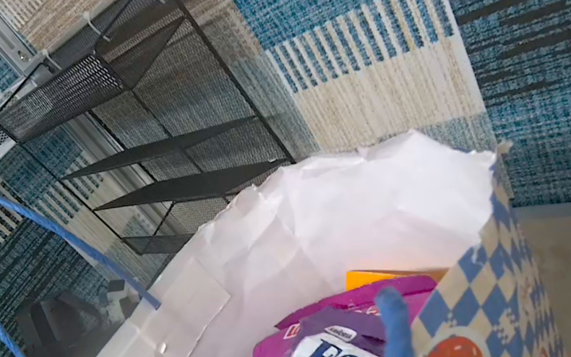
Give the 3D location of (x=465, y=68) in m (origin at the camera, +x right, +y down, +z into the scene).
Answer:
(0.175, -0.097, 0.525)

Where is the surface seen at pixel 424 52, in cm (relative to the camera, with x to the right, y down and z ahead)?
(13.7, -11.3, 53.3)

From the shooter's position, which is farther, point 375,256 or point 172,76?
point 172,76

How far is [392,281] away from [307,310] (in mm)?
69

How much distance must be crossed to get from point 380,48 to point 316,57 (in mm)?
77

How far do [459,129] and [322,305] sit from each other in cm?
32.2

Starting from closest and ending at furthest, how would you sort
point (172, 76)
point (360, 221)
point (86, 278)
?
point (360, 221), point (172, 76), point (86, 278)

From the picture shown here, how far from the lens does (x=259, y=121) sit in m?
0.642

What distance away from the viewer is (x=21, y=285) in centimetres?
76.6

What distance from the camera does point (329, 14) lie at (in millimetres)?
552

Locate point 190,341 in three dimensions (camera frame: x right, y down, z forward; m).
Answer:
(-0.063, 0.101, 0.306)

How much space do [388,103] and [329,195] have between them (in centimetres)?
31.4

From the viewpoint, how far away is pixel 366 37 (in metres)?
0.552

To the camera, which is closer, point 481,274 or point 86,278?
point 481,274

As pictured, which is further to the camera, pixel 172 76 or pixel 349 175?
pixel 172 76

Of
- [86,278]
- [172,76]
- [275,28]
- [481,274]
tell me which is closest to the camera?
[481,274]

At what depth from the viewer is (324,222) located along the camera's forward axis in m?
0.315

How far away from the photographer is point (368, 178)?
0.923 ft

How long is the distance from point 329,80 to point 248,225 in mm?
328

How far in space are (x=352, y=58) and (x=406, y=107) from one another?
79 millimetres

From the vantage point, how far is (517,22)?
478 millimetres

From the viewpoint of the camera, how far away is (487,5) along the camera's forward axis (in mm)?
481

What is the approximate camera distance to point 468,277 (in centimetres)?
17.7
